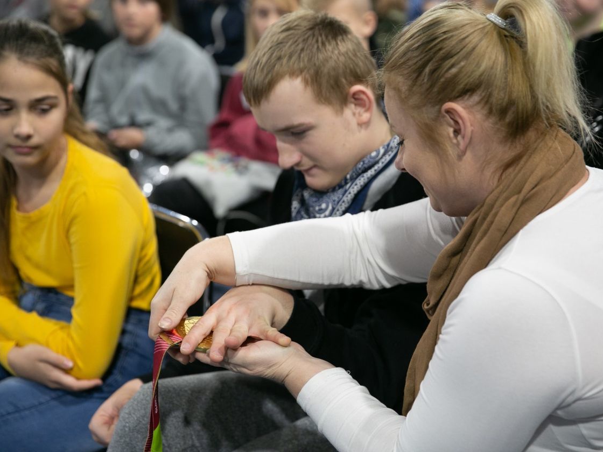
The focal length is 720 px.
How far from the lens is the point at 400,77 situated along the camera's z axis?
105 centimetres

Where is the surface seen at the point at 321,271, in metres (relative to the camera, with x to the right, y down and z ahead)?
(0.04, 0.08, 1.34)

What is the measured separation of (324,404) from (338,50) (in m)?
0.78

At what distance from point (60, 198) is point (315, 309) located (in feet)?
2.29

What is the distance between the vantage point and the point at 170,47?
3475 mm

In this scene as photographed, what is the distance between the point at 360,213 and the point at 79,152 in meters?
0.73

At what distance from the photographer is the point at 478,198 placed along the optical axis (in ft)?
3.47

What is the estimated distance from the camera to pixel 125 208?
1.61 metres

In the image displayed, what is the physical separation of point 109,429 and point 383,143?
834 millimetres

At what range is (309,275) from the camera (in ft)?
4.39

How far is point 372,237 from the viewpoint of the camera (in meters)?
1.35

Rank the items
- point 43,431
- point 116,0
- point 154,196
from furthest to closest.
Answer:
point 116,0 > point 154,196 > point 43,431

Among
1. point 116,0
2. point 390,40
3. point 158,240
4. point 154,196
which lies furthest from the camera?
point 116,0

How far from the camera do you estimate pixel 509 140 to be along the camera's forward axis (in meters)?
1.01

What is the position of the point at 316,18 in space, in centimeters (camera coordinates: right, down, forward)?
(3, -45, 157)

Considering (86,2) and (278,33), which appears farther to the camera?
(86,2)

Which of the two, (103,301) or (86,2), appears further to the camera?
(86,2)

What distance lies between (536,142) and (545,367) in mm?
320

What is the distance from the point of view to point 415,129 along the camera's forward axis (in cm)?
105

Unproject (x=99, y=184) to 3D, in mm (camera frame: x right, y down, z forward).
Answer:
(-456, -94, 1638)

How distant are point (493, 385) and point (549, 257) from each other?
0.18m

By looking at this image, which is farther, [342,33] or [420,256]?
[342,33]

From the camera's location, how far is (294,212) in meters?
1.69
